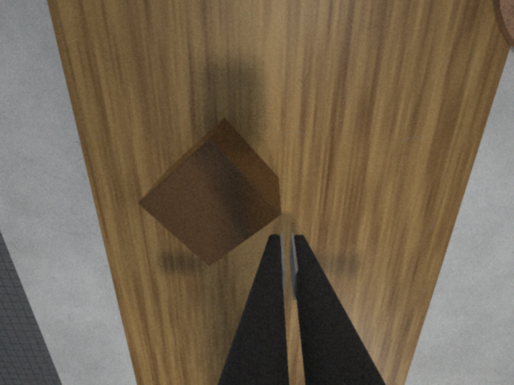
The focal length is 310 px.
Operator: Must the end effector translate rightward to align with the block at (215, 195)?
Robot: Nope
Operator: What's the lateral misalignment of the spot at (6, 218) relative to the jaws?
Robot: 17.9 cm left
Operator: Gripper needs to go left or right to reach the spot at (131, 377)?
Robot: Left
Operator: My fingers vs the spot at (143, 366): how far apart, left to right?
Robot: 10.9 cm left
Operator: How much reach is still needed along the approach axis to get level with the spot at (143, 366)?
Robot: 2.7 cm
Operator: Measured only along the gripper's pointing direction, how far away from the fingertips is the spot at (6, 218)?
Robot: 3.8 cm
